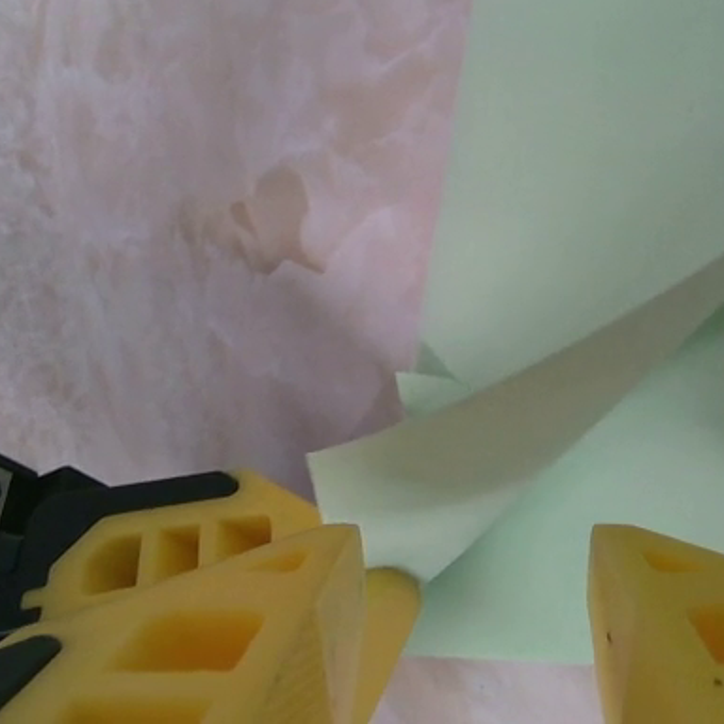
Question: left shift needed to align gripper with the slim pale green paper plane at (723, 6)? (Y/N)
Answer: N

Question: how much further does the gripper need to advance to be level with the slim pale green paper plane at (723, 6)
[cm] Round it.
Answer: 4

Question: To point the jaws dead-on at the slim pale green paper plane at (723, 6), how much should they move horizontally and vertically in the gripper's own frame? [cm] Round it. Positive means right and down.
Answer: [3, -6]

